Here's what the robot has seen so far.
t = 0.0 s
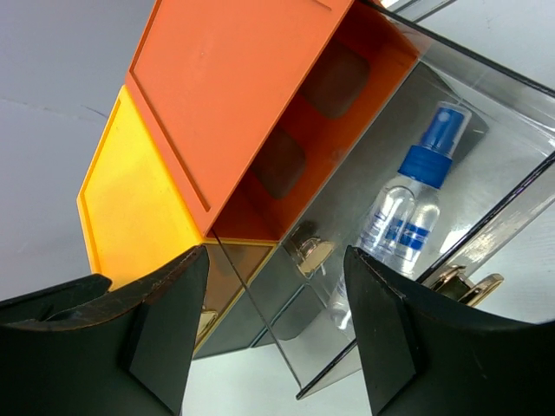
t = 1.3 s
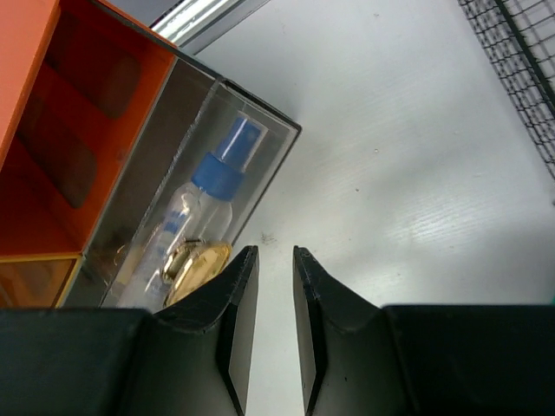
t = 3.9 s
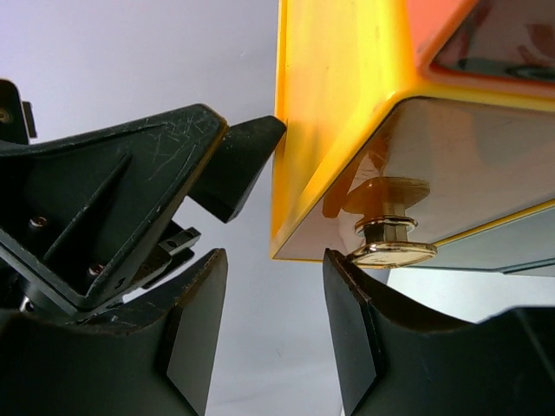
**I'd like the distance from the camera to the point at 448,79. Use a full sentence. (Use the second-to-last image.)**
The point at 448,79 lies at roughly 28.4 centimeters from the camera.

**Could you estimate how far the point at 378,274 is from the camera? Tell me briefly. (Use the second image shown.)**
The scene depth at the point at 378,274 is 30.0 centimeters.

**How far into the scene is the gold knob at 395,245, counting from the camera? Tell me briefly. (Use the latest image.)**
The gold knob at 395,245 sits 11.8 centimeters from the camera.

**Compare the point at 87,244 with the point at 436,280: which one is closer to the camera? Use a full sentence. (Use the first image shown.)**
Between the point at 436,280 and the point at 87,244, the nearer to the camera turns out to be the point at 436,280.

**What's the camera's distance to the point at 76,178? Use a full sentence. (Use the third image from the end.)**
The camera is separated from the point at 76,178 by 60.3 centimeters.

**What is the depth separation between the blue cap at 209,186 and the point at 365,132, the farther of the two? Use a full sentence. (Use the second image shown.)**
The depth offset of the point at 365,132 relative to the blue cap at 209,186 is 16.2 centimeters.

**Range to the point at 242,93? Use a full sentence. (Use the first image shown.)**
The distance between the lens and the point at 242,93 is 21.1 centimeters.

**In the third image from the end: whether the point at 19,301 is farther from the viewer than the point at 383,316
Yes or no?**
yes

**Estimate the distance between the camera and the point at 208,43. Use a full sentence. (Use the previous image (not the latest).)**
The z-distance from the camera to the point at 208,43 is 43.2 centimeters.

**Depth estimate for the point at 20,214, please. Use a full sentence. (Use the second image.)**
The camera sees the point at 20,214 at a depth of 24.7 centimeters.

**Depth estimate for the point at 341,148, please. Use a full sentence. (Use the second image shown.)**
The estimated depth of the point at 341,148 from the camera is 32.7 centimeters.

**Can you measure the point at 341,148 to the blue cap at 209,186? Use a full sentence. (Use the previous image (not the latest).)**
A straight line from the point at 341,148 to the blue cap at 209,186 would be 20.2 centimeters long.

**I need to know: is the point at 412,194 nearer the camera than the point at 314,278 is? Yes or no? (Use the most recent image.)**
yes

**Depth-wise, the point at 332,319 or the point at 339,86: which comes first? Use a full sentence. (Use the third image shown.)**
Of the point at 332,319 and the point at 339,86, the shallower in depth is the point at 339,86.

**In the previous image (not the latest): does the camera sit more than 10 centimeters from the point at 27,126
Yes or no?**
yes

